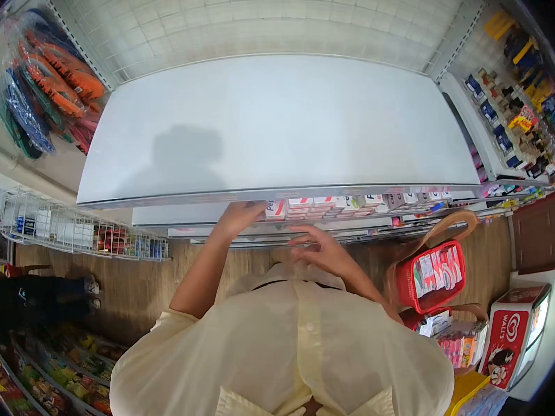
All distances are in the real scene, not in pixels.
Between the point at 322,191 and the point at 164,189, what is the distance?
9.66 inches

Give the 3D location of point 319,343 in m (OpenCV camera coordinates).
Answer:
(0.048, 0.147, 0.195)

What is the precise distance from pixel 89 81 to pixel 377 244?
1688 millimetres

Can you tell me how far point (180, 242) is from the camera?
138.6 centimetres

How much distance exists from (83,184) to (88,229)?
50.4 centimetres

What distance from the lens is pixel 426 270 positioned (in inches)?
32.11

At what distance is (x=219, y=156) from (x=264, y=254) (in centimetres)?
115.6

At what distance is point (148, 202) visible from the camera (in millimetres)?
305

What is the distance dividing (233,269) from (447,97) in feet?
4.71

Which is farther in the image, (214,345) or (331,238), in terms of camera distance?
(331,238)

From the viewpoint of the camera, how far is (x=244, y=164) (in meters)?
0.31

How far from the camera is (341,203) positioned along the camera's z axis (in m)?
0.43

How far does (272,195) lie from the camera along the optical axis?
1.025 feet

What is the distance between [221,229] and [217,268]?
0.07 m

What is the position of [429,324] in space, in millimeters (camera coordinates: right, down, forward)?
(676, 509, 656)

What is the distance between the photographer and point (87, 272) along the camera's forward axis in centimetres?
120.2

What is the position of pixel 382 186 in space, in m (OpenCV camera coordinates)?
(0.169, -0.034, 0.313)

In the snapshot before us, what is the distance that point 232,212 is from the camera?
424mm

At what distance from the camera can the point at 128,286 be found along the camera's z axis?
125.1cm
